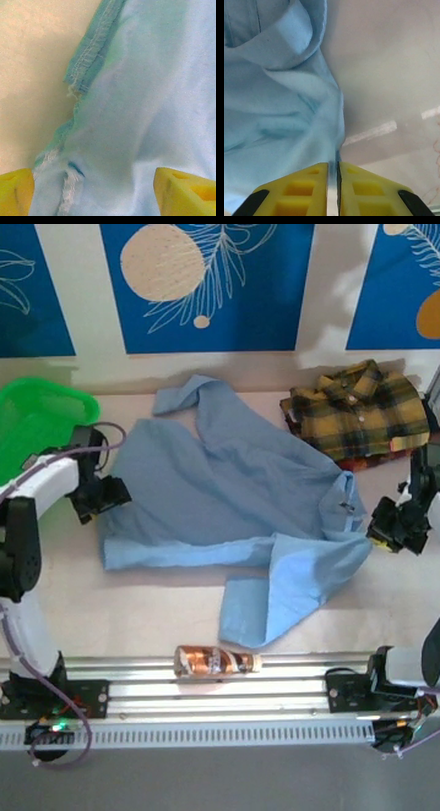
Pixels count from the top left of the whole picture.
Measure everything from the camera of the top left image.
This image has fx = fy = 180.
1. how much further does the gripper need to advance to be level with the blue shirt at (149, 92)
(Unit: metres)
0.032 m
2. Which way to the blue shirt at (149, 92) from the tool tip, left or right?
Right
